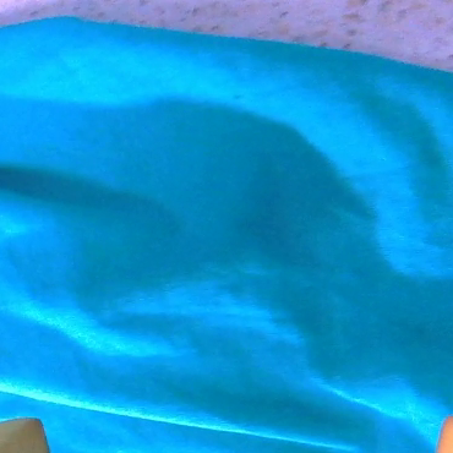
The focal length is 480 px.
[request] Across and up/down, how far is the fabric at x=239, y=260 from where the TCP is pointing (mm)? Reply in plain English.
[reply] 0 millimeters left and 3 millimeters up to line up with the fabric at x=239, y=260.
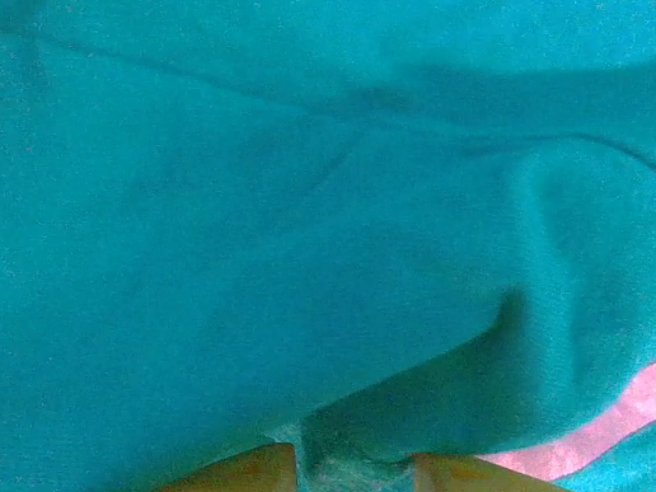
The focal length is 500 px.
[request] Across and up/down, how far is the fabric at x=393, y=221 from where the TCP is pointing (mm)? Reply in plain English.
[reply] 6 millimeters right and 47 millimeters up to line up with the fabric at x=393, y=221.
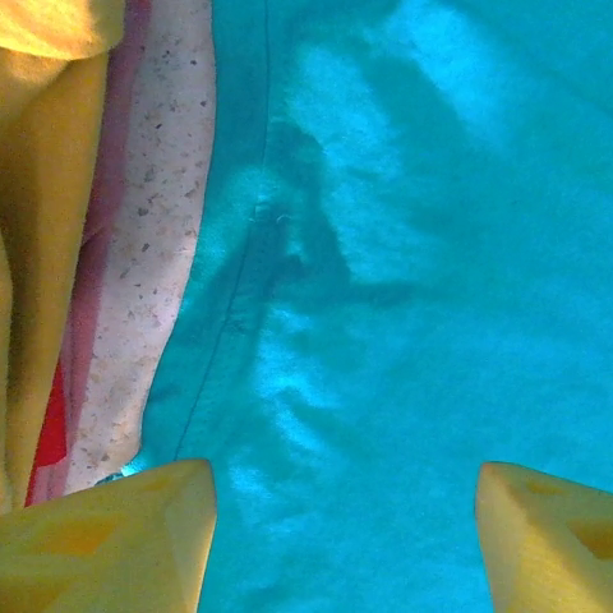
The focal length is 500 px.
[request] Across and up/down, how far is the cloth at x=471, y=245 from where the TCP is pointing (mm)? Reply in plain English.
[reply] 41 millimeters right and 16 millimeters up to line up with the cloth at x=471, y=245.
